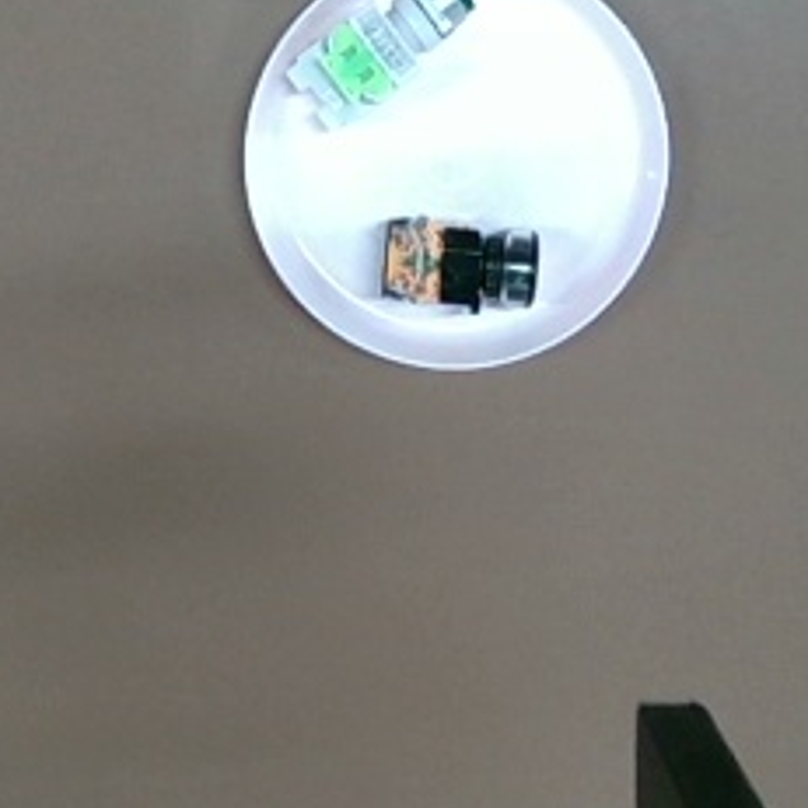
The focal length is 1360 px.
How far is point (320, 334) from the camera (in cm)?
61.6
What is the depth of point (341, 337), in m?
0.60
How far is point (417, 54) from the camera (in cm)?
57.2
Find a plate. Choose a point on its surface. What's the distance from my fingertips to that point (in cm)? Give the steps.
Where the fingertips would meet: at (237, 732), depth ≈ 16.4 cm
Plate: at (533, 120), depth ≈ 60.0 cm
Forward = object depth - fingertip depth = 60.0 - 16.4 = 43.6 cm
Right of the fingertips ≈ 10.2 cm
Down from the fingertips ≈ -11.2 cm
Distance = √(forward² + right² + down²) = √(43.6² + 10.2² + (-11.2)²) = 46.2 cm
